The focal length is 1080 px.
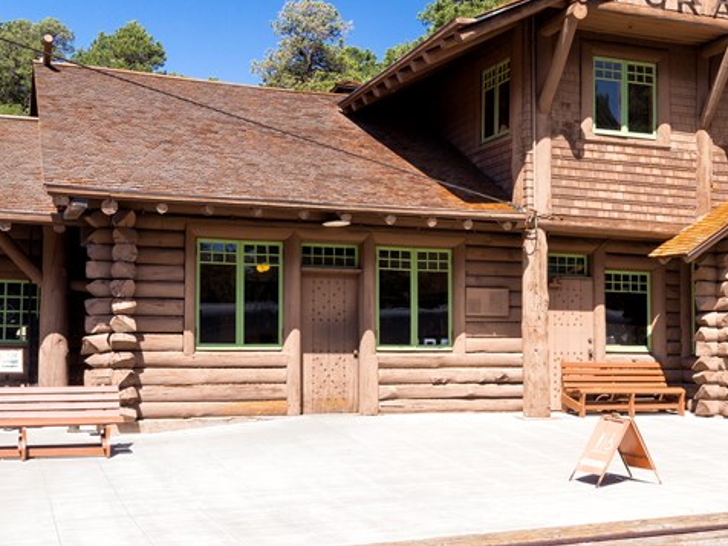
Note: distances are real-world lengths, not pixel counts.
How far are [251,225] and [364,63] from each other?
37.0 meters

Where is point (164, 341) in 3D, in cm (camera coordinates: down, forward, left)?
(104, 1679, 295)

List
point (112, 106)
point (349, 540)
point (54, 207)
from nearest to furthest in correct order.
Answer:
point (349, 540)
point (54, 207)
point (112, 106)

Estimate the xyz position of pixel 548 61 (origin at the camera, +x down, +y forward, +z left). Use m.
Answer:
(-3.52, 17.82, -3.07)

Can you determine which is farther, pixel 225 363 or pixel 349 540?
pixel 225 363

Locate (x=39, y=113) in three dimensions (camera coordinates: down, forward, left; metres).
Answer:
(-2.67, 19.32, 5.40)

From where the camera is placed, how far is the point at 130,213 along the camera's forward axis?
1624 cm

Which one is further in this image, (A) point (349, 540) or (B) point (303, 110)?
(B) point (303, 110)

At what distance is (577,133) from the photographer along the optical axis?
1803 cm

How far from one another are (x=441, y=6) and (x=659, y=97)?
1351 inches

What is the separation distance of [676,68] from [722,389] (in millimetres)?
5782

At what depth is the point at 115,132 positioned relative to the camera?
18.4 metres

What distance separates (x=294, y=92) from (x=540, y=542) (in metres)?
15.7

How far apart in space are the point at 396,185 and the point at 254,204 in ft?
9.49

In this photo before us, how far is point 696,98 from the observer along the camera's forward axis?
61.7ft

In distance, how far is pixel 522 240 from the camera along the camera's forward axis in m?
18.1

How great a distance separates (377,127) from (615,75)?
5.13 meters

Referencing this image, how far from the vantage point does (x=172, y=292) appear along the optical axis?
16834 millimetres

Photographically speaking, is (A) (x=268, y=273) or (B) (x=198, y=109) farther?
(B) (x=198, y=109)

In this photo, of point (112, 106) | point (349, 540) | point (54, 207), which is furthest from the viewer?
point (112, 106)

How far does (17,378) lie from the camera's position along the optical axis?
18560 millimetres

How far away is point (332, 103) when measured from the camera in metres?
22.3

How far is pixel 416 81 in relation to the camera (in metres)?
22.5
